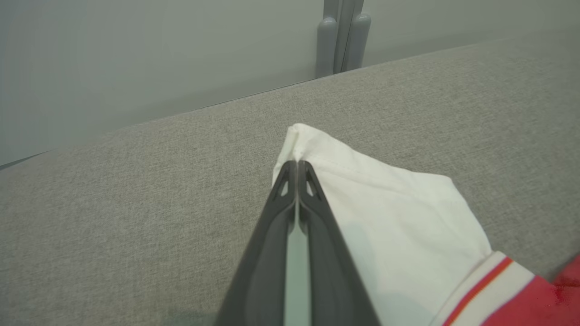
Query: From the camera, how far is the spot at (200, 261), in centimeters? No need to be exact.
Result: 13 centimeters
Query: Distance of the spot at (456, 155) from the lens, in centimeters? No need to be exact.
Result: 15 centimeters
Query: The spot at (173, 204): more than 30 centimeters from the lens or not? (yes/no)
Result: No
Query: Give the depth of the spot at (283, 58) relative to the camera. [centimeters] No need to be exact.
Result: 48 centimeters
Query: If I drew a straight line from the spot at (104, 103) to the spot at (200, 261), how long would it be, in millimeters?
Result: 507 millimeters
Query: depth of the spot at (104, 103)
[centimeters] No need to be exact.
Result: 46 centimeters
